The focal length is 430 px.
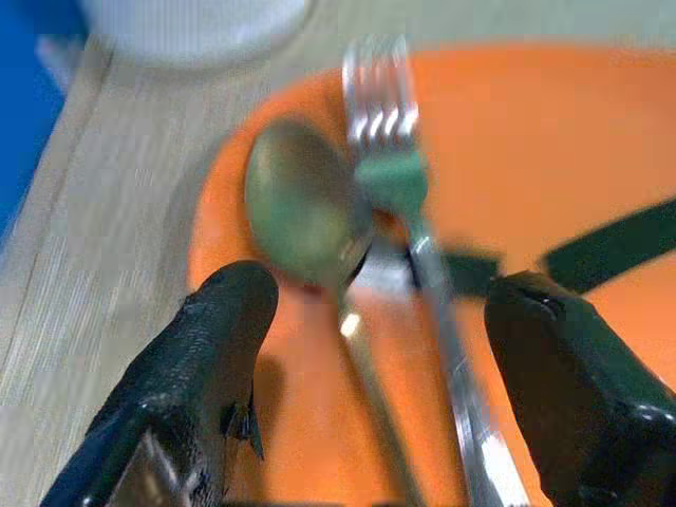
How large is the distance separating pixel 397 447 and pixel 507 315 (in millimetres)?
58

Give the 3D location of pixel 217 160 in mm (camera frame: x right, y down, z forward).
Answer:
(-48, -36, 164)

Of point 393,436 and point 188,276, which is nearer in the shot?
point 393,436

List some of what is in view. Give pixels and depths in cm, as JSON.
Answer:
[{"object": "spoon", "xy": [306, 216], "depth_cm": 14.5}]

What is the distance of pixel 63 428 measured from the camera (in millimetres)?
148

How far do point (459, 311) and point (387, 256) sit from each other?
31mm

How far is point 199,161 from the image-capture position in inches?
7.19

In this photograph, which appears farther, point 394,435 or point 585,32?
point 585,32

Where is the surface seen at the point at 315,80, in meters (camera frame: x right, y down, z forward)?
(-0.011, -0.072, 0.177)

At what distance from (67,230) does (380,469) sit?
157 mm

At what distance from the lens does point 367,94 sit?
167 mm

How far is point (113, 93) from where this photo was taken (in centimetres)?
20.2

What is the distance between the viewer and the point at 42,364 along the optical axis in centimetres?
15.8

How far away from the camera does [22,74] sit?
0.17 metres

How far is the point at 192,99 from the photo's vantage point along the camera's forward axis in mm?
198

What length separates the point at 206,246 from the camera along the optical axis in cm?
14.9

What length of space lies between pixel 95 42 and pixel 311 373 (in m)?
0.19
